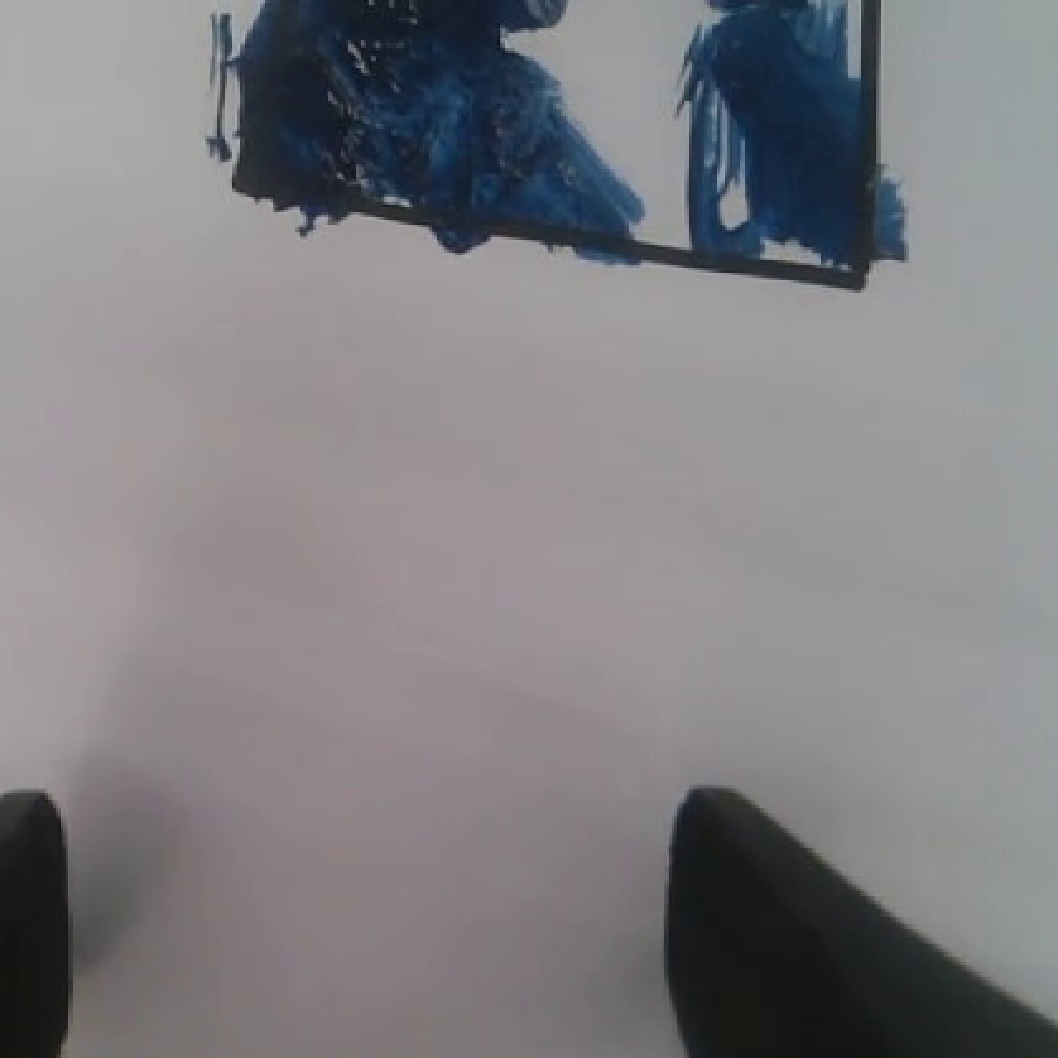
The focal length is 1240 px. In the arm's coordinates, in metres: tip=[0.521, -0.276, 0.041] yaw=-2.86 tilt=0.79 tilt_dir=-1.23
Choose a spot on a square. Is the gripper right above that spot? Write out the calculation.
Square: at (559, 140)
Spot straight below the gripper: (372, 897)
Error right in the picture ≈ 0.024 m
Error up in the picture ≈ 0.094 m
Picture right, in the arm's axes = (cos(yaw), sin(yaw)) = (cos(-2.86), sin(-2.86)) = (-0.961, -0.278)
Picture up, in the arm's axes = (-sin(yaw), cos(yaw)) = (0.278, -0.961)
Move = error right · picture right + error up · picture up = 0.024 · (-0.961, -0.278) + 0.094 · (0.278, -0.961) = (0.003, -0.097) m
New position = tip + move = (0.521, -0.276) + (0.003, -0.097) = (0.524, -0.373) m
Distance to move = √(0.003² + (-0.097)²) = 0.097 m
Lined up (within 0.02 m)? 0.097 ≥ 0.02, so no
